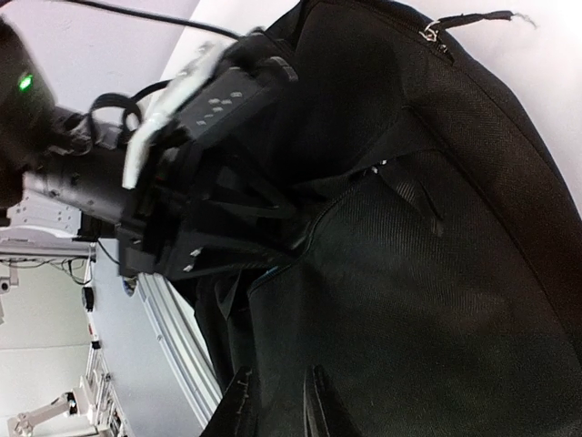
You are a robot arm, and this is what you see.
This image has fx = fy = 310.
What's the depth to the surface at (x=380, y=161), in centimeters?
17.3
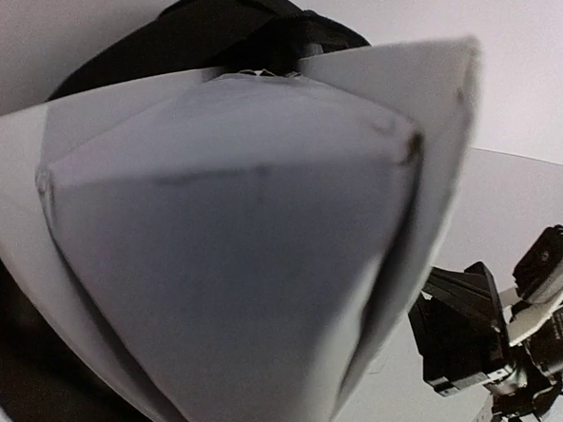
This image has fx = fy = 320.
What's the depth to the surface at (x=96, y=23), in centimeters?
14.5
